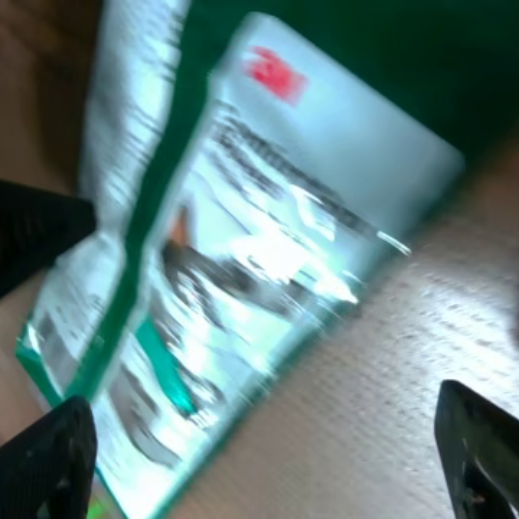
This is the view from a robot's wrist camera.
Operator: If I'm looking through this camera, how far away is the packet, in m? Tell me briefly.
Robot: 0.134 m from the camera.
Operator: Sideways adjustment for the packet, in m? Tell me briefly.
Robot: My estimate is 0.011 m right.
Operator: Per the end effector's camera, does it need to go up or down to point at the packet? Tell me briefly.
Robot: Up, in the image.
